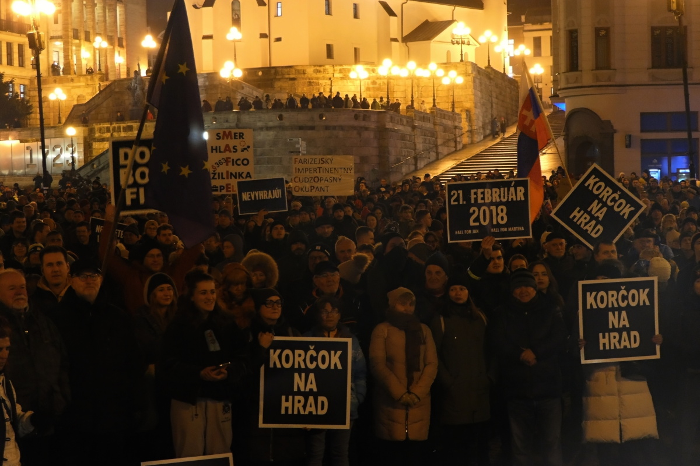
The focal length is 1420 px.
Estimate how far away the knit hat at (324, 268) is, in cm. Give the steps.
Edge pixels: (313, 274), (338, 269)
Physical size ≈ 18.8 cm
Size in the image = sqrt((338 - 313)^2 + (274 - 269)^2) = 25 px
Distance = focal length * physical size / size in the image = 1420 * 18.8 / 25 = 1067.8 cm
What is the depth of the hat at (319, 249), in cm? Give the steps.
Edge pixels: (307, 252), (330, 255)
Physical size ≈ 19.6 cm
Size in the image = sqrt((330 - 307)^2 + (255 - 252)^2) = 23 px
Distance = focal length * physical size / size in the image = 1420 * 19.6 / 23 = 1210.1 cm
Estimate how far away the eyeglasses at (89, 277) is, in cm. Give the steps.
Edge pixels: (74, 277), (101, 276)
Physical size ≈ 16.7 cm
Size in the image = sqrt((101 - 74)^2 + (277 - 276)^2) = 27 px
Distance = focal length * physical size / size in the image = 1420 * 16.7 / 27 = 878.3 cm
